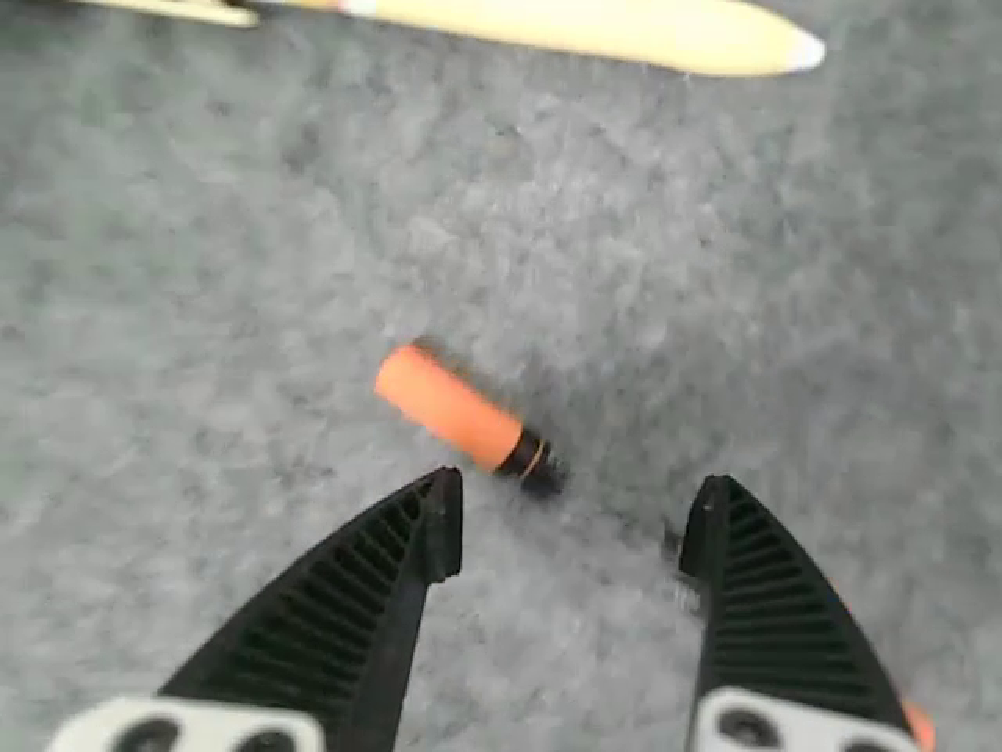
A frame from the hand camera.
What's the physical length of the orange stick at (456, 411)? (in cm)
4.2
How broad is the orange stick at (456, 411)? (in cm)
1.0
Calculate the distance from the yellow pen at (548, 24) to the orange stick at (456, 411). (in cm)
6.4
